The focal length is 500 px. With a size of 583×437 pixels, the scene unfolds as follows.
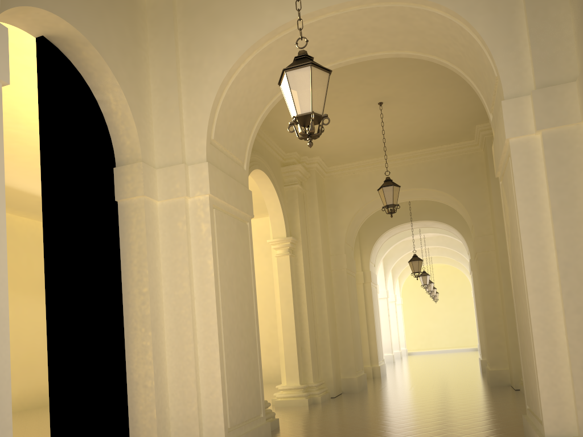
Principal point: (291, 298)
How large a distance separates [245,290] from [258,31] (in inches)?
135

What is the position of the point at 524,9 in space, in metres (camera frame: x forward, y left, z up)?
(5.36, -2.51, 3.10)

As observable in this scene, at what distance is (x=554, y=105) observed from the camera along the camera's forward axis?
5.10 metres

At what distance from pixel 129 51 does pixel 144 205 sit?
1962 mm

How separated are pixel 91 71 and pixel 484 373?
1500 cm

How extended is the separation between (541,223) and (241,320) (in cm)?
394

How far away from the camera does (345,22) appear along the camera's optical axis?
6.41m

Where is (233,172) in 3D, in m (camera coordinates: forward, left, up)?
(7.30, 0.85, 1.84)

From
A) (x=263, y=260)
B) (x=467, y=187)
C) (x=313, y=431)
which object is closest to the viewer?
(x=313, y=431)

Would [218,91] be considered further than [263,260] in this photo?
No

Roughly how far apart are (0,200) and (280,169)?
1032 centimetres

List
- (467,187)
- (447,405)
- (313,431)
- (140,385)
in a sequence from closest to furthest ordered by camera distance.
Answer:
(140,385) → (313,431) → (447,405) → (467,187)

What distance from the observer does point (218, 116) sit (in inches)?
265

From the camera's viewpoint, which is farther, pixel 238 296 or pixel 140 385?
pixel 238 296

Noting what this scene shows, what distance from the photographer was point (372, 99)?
10.6 m

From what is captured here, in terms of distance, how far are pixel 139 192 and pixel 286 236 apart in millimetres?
6780

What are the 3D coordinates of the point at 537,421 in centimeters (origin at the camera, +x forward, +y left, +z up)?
(549, -271, -136)

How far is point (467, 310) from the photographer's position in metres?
38.6

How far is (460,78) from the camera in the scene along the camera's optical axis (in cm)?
1006

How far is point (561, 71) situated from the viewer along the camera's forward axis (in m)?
5.14

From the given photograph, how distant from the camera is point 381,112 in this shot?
1085cm

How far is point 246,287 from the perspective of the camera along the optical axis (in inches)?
289

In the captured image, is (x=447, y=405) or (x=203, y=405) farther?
(x=447, y=405)
